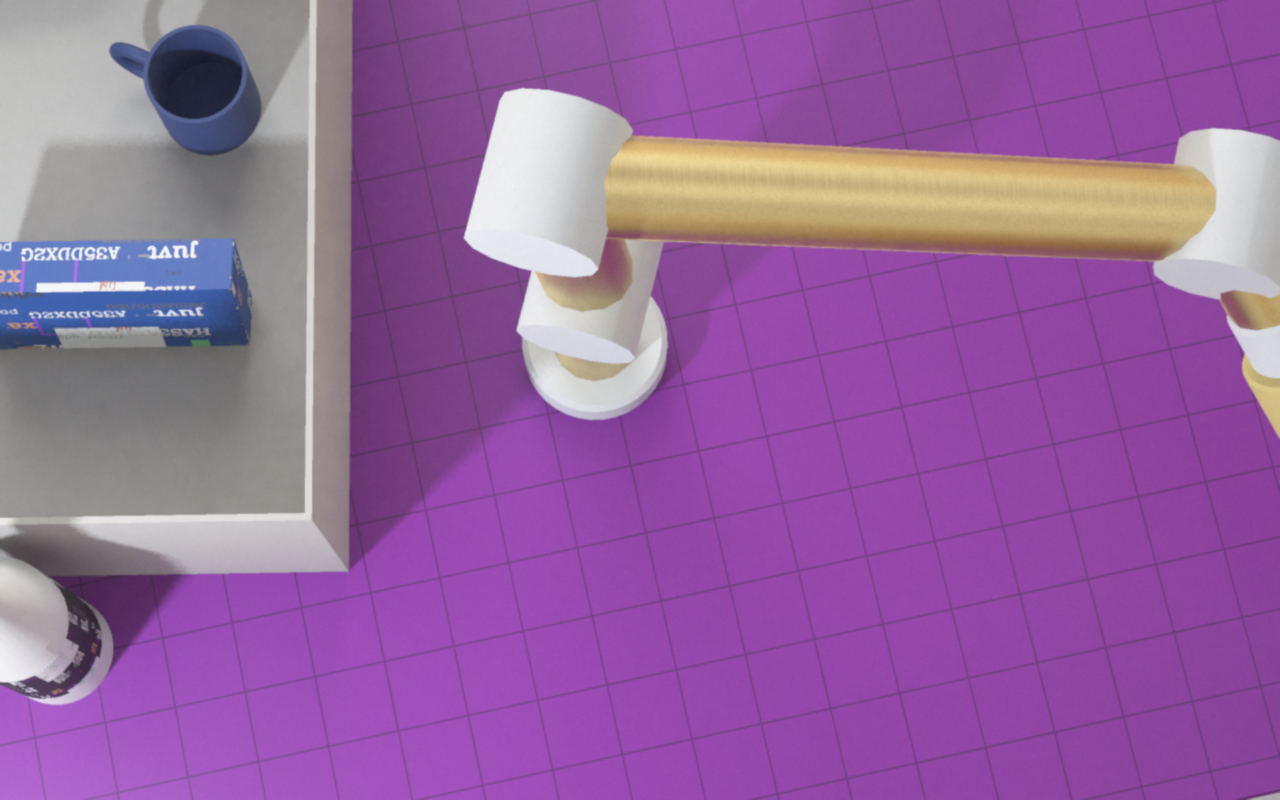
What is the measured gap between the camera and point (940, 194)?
5.078ft

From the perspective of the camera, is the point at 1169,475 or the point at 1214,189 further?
the point at 1169,475

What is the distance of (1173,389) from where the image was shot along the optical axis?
1.893 m

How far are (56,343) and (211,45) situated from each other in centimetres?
24.1

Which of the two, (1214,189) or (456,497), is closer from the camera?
(1214,189)

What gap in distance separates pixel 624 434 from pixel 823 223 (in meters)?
0.392

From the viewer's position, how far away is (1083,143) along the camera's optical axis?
1932 millimetres

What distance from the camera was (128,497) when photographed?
1.872 meters

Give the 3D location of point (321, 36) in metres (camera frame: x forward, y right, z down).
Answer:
(1.746, -0.210, -0.240)

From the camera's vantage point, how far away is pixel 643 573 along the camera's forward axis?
186.4 cm

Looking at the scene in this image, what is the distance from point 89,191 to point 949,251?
2.231 ft

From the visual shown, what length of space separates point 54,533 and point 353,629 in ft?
0.836

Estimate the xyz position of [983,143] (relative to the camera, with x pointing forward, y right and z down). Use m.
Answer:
(1.931, 0.251, -0.187)

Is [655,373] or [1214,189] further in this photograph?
[655,373]

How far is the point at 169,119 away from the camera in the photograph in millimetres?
1858

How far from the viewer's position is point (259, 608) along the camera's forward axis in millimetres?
1858

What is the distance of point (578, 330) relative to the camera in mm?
1661

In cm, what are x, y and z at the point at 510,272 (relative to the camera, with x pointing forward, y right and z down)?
(191.0, -9.4, -9.2)

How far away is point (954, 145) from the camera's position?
1.931m

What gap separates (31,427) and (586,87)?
0.470 meters

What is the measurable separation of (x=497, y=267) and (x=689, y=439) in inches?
7.39
